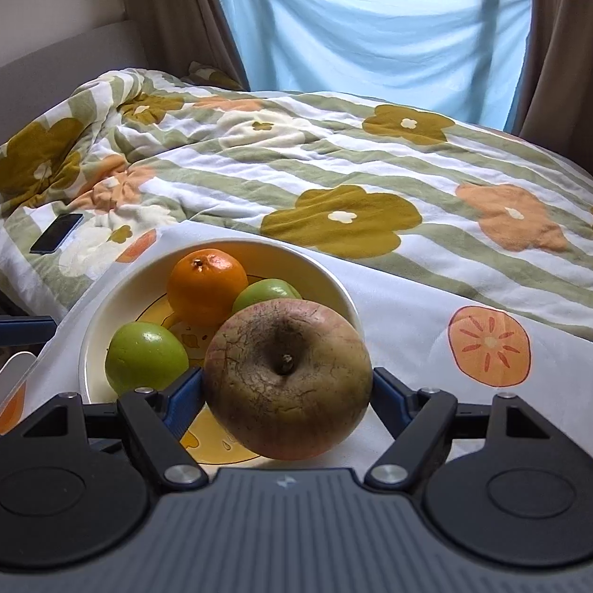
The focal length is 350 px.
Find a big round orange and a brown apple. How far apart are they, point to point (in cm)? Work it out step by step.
Big round orange: pixel (205, 283), depth ≈ 24.0 cm
Brown apple: pixel (286, 366), depth ≈ 12.3 cm
Offset across the image ≈ 6.4 cm
Depth offset = 24.0 - 12.3 = 11.7 cm
Total distance = √(offset across the image² + depth offset²) = √(6.4² + 11.7²) = 13.3 cm
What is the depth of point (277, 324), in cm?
12.7
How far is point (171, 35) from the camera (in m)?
1.26
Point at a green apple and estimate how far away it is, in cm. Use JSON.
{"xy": [144, 355], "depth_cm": 19.1}
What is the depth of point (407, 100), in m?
1.26
